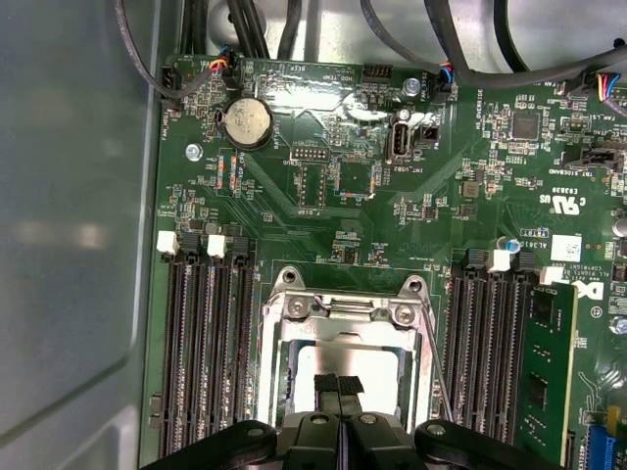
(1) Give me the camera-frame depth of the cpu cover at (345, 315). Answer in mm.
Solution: 166 millimetres
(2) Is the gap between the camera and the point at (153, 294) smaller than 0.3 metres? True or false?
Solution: True
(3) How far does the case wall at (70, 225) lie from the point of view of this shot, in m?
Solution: 0.120 metres
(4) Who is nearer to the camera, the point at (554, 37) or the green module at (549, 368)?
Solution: The green module at (549, 368)
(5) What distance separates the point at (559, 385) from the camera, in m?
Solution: 0.143 metres
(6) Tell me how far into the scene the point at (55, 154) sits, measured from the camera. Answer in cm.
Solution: 11.1 centimetres
